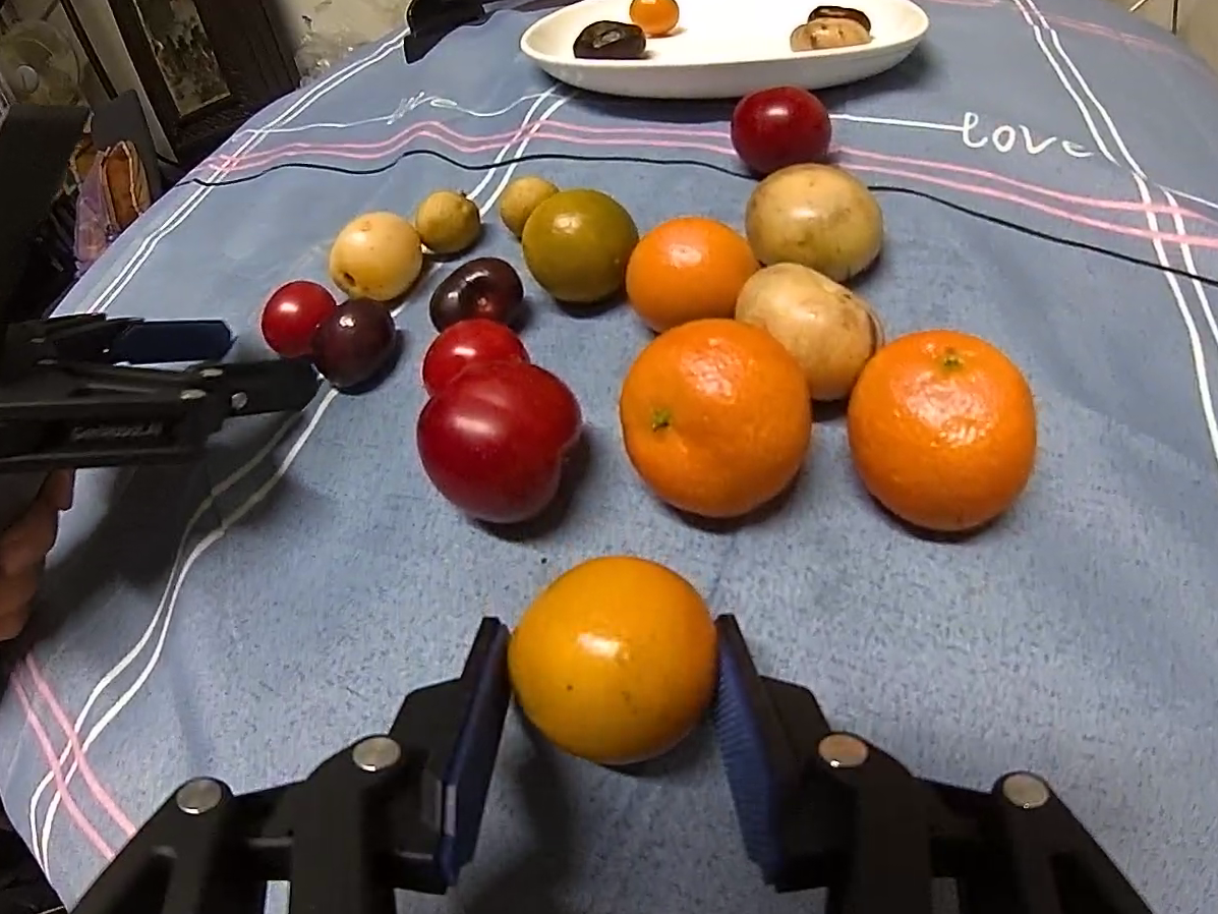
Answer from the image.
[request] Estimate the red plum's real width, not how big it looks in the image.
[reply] about 37 mm
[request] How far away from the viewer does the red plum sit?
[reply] about 137 mm
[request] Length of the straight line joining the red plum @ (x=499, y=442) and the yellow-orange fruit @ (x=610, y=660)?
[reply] about 60 mm
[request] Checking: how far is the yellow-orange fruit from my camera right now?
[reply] about 98 mm
